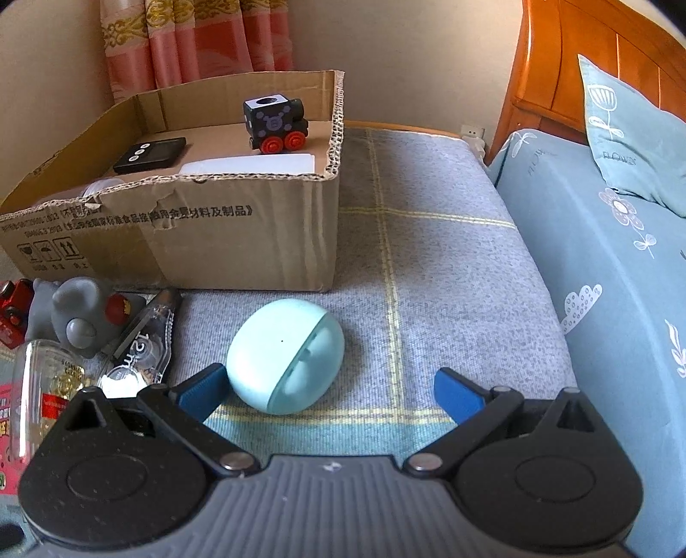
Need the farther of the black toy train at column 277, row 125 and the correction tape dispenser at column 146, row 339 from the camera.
The black toy train

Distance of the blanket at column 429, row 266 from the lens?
8 inches

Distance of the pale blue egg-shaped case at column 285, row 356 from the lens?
5 inches

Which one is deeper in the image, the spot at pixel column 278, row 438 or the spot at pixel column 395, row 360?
The spot at pixel column 395, row 360

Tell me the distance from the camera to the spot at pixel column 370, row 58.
31 inches

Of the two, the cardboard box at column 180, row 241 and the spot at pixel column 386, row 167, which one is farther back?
The spot at pixel column 386, row 167

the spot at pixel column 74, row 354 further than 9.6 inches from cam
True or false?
False

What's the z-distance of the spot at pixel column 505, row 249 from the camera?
8 inches

